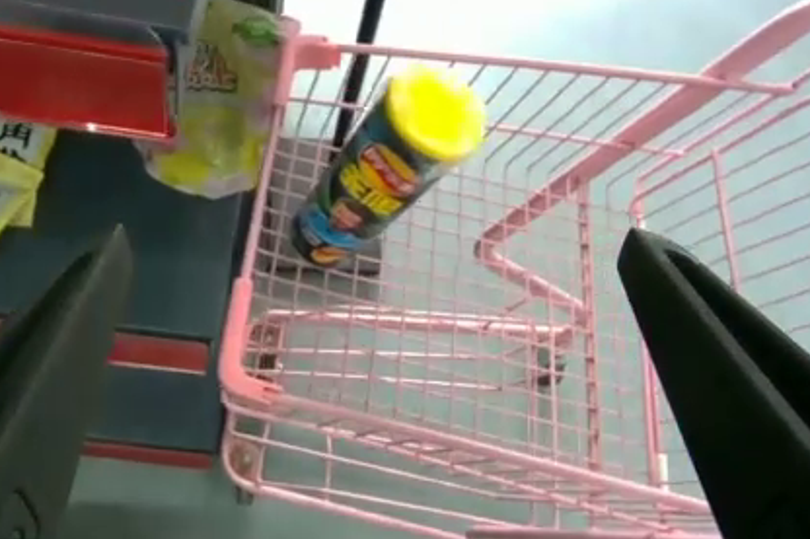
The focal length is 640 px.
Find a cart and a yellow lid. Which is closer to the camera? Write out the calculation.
Cart: at (462, 351), depth ~ 118.3 cm
Yellow lid: at (435, 107), depth ~ 39.9 cm
Compare the depths: 39.9 < 118.3
Closer: yellow lid
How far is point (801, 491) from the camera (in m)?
0.074
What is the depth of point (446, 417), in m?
1.165
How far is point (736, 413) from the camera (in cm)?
8.7
